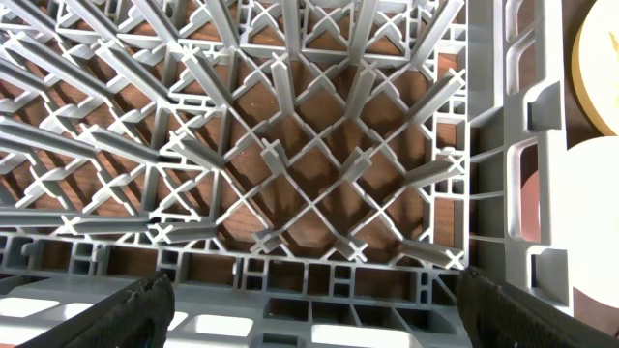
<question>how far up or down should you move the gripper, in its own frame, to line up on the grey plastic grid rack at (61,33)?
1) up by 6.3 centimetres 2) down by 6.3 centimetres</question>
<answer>1)</answer>
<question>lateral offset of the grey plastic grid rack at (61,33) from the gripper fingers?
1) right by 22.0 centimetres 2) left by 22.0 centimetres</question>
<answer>2)</answer>
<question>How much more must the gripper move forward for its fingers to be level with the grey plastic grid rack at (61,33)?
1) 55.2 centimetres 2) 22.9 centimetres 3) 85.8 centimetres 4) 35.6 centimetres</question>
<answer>2)</answer>
